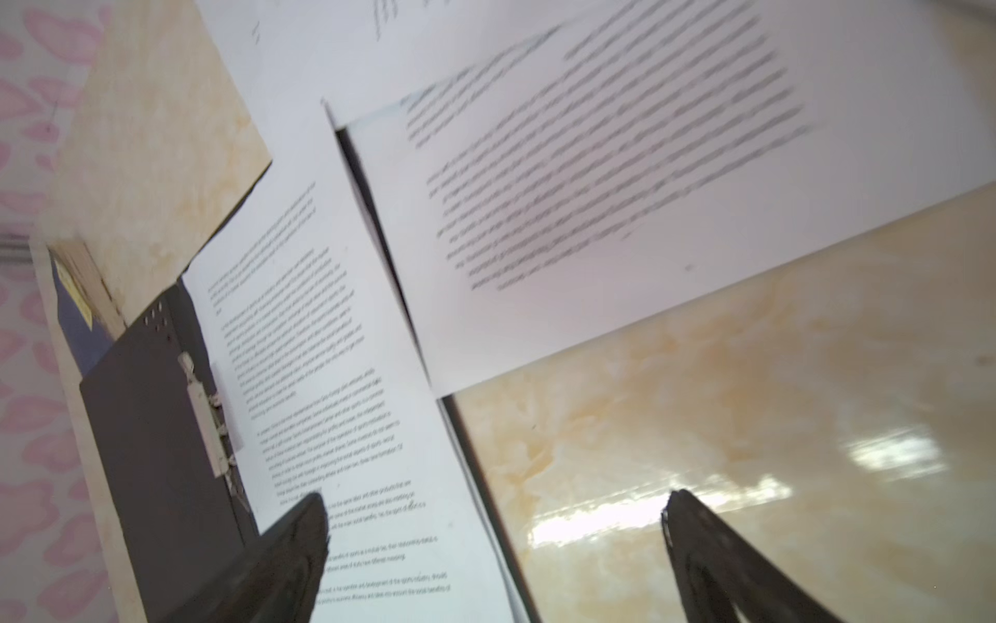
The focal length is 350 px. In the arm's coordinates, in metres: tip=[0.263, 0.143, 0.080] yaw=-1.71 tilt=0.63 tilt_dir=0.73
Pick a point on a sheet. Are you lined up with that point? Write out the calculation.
Sheet: at (682, 141)
Spot straight below the gripper: (569, 419)
Offset right in the image ≈ 0.041 m
Offset up in the image ≈ 0.108 m
Image right, in the arm's axes = (cos(yaw), sin(yaw)) = (cos(-1.71), sin(-1.71)) = (-0.139, -0.990)
Image up, in the arm's axes = (-sin(yaw), cos(yaw)) = (0.990, -0.139)
Move = offset right × image right + offset up × image up = 0.041 × (-0.139, -0.990) + 0.108 × (0.990, -0.139) = (0.101, -0.056) m
New position = tip + move = (0.263, 0.143) + (0.101, -0.056) = (0.364, 0.087) m
Distance to move = √(0.101² + (-0.056)²) = 0.115 m
Lined up (within 0.02 m)? 0.115 ≥ 0.02, so no
